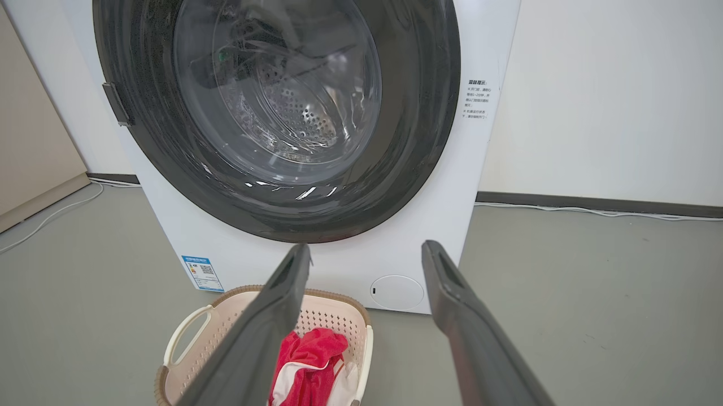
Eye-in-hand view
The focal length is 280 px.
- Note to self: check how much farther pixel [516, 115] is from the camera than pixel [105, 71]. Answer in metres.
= 0.584
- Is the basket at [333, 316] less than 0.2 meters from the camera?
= No
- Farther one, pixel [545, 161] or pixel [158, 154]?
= pixel [545, 161]
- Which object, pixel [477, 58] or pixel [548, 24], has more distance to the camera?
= pixel [548, 24]
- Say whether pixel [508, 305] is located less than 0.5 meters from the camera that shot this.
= No
